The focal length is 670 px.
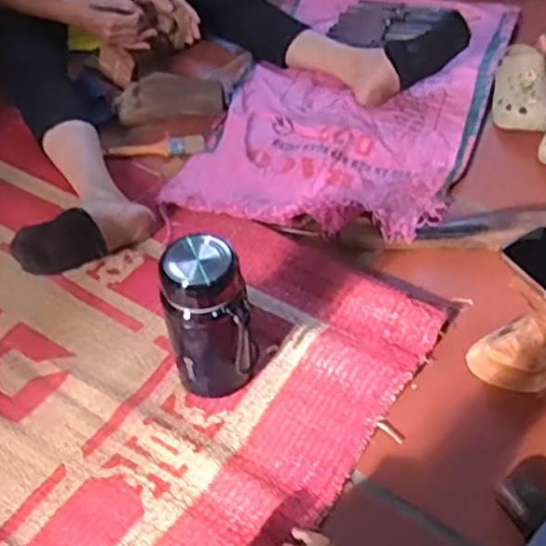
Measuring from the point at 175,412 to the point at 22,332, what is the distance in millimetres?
263

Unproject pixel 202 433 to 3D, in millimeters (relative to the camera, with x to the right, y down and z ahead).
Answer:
(-86, 198, 819)

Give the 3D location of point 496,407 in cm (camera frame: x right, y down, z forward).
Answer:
(27.8, 16.8, 81.7)

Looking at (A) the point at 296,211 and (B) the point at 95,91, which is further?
(B) the point at 95,91

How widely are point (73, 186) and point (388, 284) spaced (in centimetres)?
52.8

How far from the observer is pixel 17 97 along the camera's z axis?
122.3cm

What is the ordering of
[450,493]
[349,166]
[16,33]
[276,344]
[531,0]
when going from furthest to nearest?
1. [531,0]
2. [16,33]
3. [349,166]
4. [276,344]
5. [450,493]

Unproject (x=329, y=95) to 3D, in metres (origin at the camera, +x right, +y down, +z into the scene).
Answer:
(0.106, -0.327, 1.274)

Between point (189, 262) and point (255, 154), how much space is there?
18.75 inches

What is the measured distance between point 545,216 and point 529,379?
0.862 ft

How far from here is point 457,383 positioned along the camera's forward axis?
2.792 feet

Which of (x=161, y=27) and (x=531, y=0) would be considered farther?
(x=531, y=0)

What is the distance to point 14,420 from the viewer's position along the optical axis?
33.31 inches

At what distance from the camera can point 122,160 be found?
1161mm

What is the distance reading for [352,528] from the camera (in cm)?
72.9

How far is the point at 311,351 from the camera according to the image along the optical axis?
894 millimetres

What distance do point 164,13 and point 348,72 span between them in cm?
36.5

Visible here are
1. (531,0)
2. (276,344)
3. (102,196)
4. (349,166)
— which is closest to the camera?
(276,344)

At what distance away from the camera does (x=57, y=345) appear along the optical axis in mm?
919

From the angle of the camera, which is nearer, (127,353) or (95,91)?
(127,353)

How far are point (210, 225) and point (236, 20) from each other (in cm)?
55.3

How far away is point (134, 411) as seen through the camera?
0.838 metres

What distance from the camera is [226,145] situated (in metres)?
1.182
